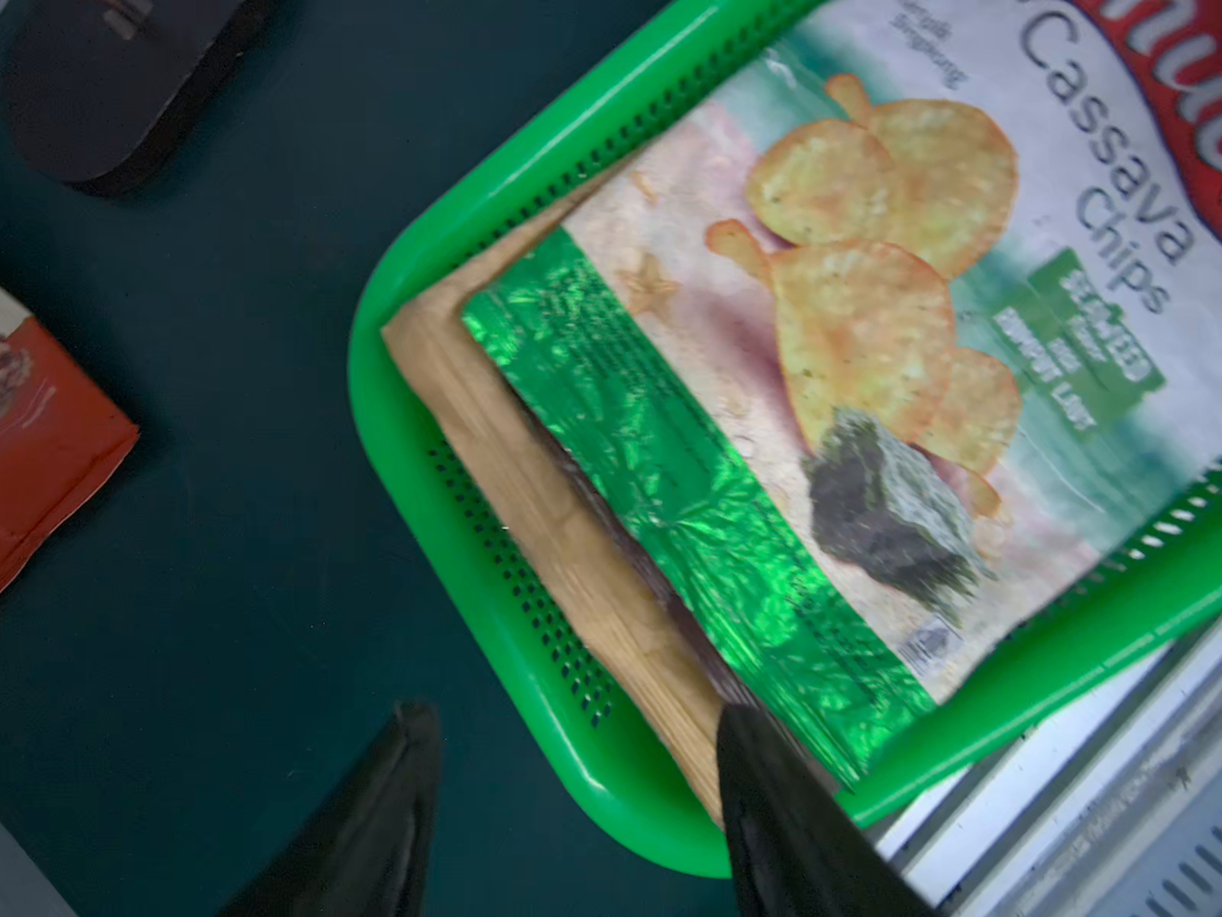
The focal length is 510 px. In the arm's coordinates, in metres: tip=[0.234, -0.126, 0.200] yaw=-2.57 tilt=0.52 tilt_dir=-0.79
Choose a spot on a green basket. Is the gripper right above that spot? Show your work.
Green basket: at (533, 651)
Where the gripper would land: (606, 617)
Offset right in the picture ≈ -0.029 m
Offset up in the picture ≈ -0.018 m
Picture right, in the arm's axes = (cos(yaw), sin(yaw)) = (cos(-2.57), sin(-2.57)) = (-0.841, -0.541)
Picture up, in the arm's axes = (-sin(yaw), cos(yaw)) = (0.541, -0.841)
Move = offset right × picture right + offset up × picture up = -0.029 × (-0.841, -0.541) + (-0.018) × (0.541, -0.841) = (0.015, 0.031) m
Target = tip + move = (0.234, -0.126) + (0.015, 0.031) = (0.249, -0.095) m
Length of the move = √(0.015² + 0.031²) = 0.034 m
Lined up (within 0.02 m)? 0.034 ≥ 0.02, so no
